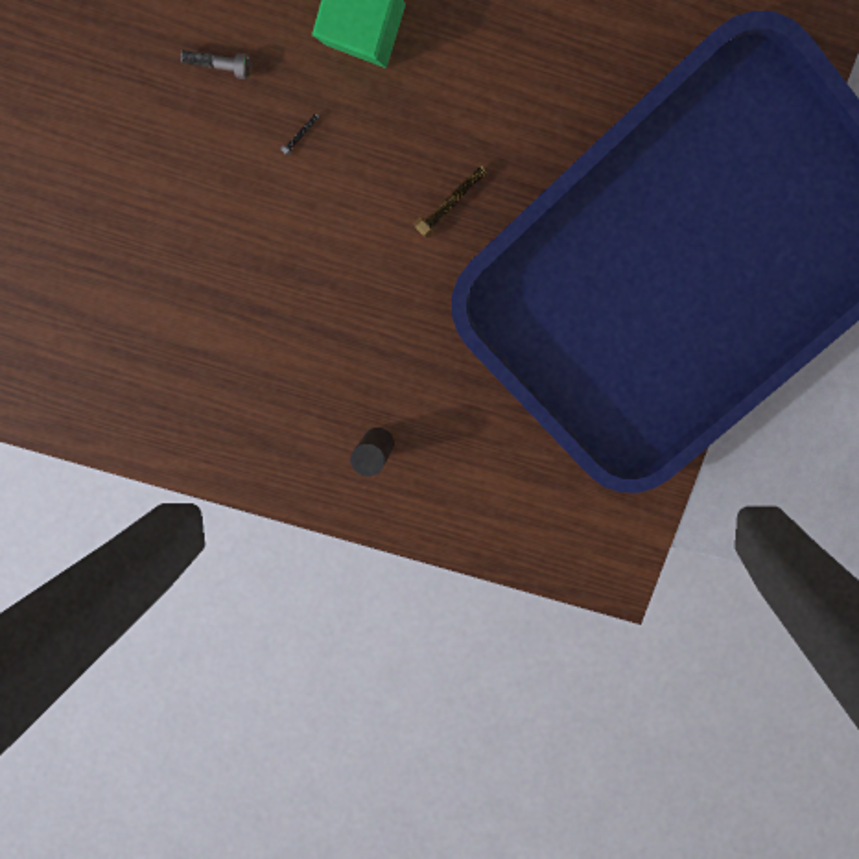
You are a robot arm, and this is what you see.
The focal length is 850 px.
Centering the tool tip on the cap near <373, 452> calls for a sideways translation of 0.066 m left.
Relative to the end effector, the bolt near <222, 63> falls on the left.
Measured left/right from the fingertips, the tray near <697, 255> sits 0.097 m right.
The remaining forward travel before the fingers are even with the bolt near <222, 63> is 0.285 m.
